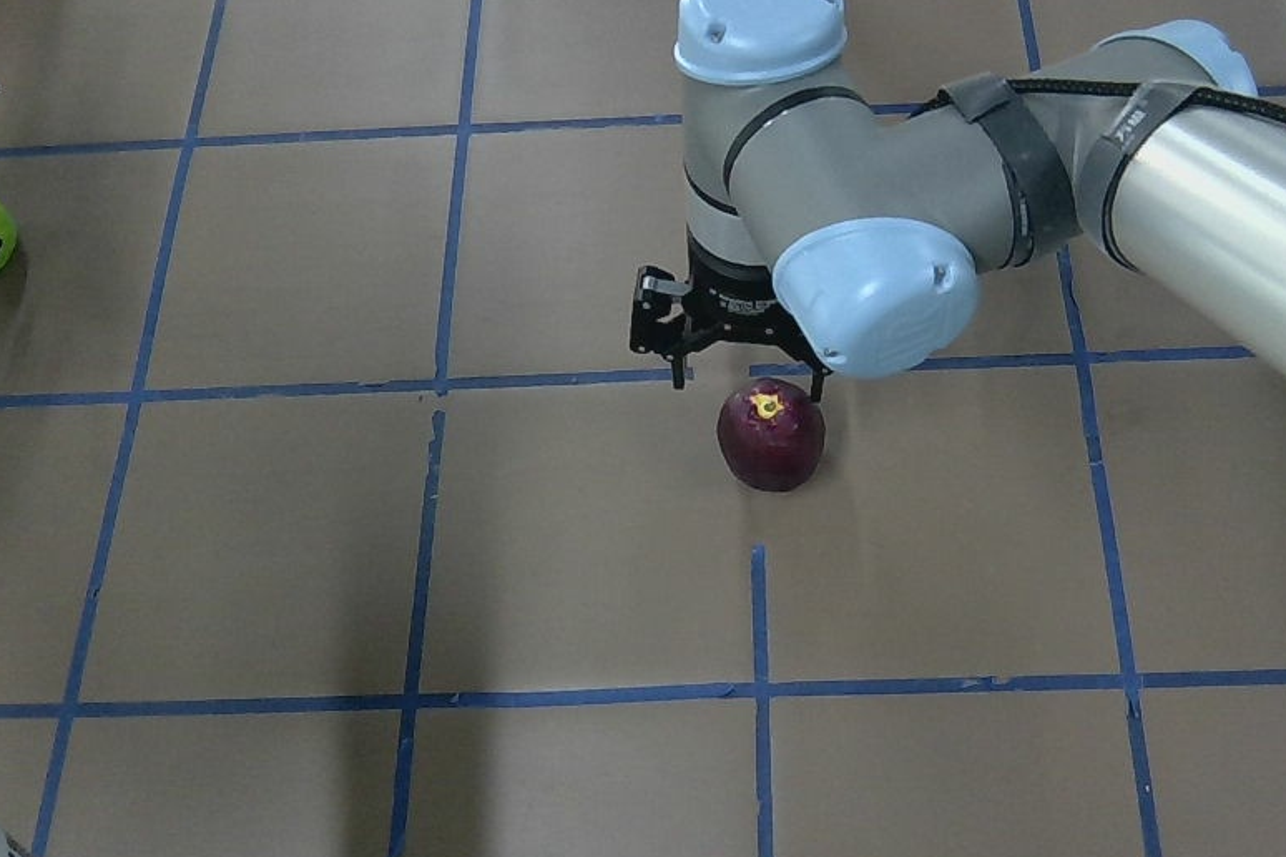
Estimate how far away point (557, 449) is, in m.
0.867
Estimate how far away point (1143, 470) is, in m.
0.835
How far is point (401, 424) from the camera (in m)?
0.882
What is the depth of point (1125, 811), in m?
0.742
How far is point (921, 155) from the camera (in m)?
0.481
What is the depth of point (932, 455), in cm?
84.6
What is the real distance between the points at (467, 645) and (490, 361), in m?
0.221
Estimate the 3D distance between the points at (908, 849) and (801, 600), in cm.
17.3
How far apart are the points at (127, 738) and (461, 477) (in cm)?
28.4
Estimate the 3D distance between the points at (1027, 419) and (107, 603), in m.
0.682
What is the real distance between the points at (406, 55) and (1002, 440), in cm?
62.0
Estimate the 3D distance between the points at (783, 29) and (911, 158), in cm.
8.0
